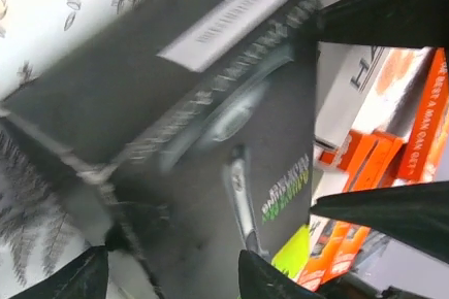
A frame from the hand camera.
If the image is split into two equal columns numbered 0 and 1 from the right, which holds the orange box at (433, 110), column 1 or column 0? Answer: column 0
Swinging the camera to the left, is the orange box at (433, 110) lost from view later or earlier than the middle of the current shot? Answer: earlier
